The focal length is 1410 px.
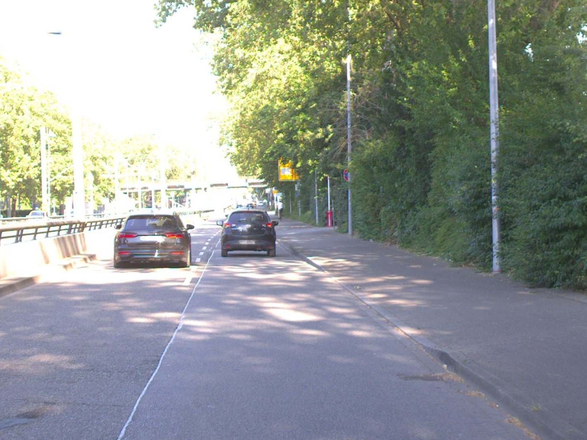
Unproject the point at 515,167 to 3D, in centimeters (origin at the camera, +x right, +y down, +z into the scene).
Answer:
(387, -92, 2467)

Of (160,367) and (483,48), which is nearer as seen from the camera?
(160,367)

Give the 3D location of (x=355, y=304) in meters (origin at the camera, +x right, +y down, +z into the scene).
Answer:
(1.00, 1.36, 22.80)

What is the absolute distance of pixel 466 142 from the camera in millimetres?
32980

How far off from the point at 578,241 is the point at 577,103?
90.0 inches

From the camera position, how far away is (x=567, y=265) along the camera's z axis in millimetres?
21265

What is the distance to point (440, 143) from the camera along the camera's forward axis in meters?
38.7

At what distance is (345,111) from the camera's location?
5804 centimetres

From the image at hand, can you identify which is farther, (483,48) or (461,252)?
(461,252)

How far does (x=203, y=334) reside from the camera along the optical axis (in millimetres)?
17457

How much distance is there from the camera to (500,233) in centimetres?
2751

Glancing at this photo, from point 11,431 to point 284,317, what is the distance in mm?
10674

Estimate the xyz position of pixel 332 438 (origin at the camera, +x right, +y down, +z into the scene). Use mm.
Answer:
(265, 1466, 9530)

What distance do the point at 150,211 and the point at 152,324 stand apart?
16.3 m

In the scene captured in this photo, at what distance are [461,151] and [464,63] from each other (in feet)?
12.6

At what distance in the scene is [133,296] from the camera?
24.1 metres

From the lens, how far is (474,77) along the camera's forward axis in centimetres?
3132

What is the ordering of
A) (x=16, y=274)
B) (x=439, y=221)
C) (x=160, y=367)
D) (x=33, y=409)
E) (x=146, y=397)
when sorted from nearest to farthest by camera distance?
(x=33, y=409) < (x=146, y=397) < (x=160, y=367) < (x=16, y=274) < (x=439, y=221)

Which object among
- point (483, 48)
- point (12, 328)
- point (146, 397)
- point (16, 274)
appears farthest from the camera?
point (483, 48)

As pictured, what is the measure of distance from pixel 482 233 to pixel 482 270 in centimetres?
76

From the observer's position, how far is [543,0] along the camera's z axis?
35.1 metres

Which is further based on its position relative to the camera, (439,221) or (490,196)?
(439,221)

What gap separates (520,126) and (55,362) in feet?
47.9
